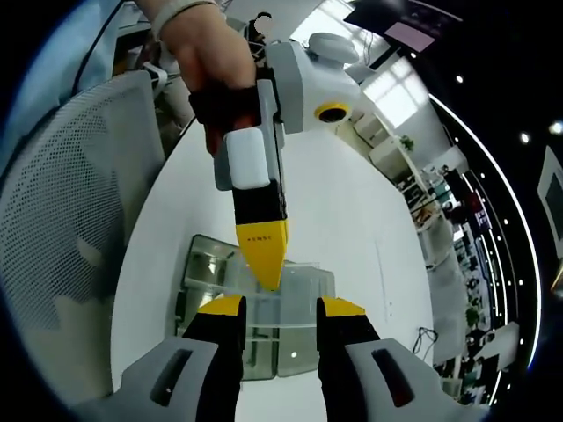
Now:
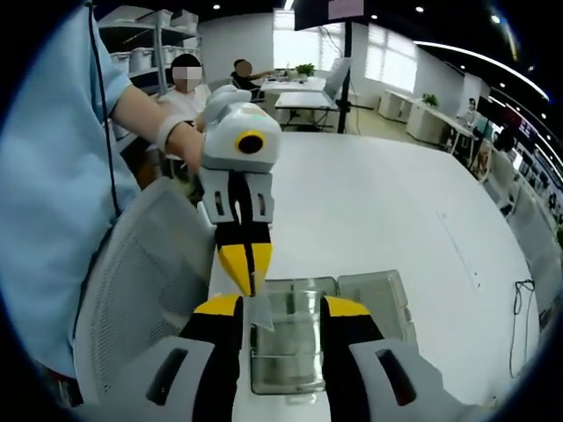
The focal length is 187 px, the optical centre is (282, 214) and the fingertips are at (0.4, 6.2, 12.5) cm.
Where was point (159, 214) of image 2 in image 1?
[115, 113]
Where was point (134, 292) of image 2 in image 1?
[49, 204]
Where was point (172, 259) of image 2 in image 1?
[105, 173]
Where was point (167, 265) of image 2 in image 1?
[98, 178]
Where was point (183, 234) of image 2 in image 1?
[130, 148]
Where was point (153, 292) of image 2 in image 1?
[73, 210]
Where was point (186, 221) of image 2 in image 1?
[142, 136]
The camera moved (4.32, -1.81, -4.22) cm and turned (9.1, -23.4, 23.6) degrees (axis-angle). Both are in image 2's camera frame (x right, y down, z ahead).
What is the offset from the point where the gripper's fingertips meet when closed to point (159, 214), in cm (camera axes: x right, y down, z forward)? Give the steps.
In image 1: (115, 113)
Lens distortion: too large to triangulate
Estimated depth ≈ 24.9 cm
Right of the camera ≈ -19.3 cm
Down from the camera ≈ 0.0 cm
Offset = (right, down, depth) − fingertips = (-19.3, 0.0, 24.9) − (0.4, 6.2, 12.5) = (-19.7, -6.2, 12.4) cm
Would the fingertips close on that exact spot? no
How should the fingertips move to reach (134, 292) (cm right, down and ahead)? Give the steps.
In image 1: (49, 204)
Lens distortion: too large to triangulate
Estimated depth ≈ 18.8 cm
Right of the camera ≈ -21.3 cm
Down from the camera ≈ 11.2 cm
Offset = (right, down, depth) − fingertips = (-21.3, 11.2, 18.8) − (0.4, 6.2, 12.5) = (-21.7, 5.0, 6.3) cm
Would the fingertips close on that exact spot? no
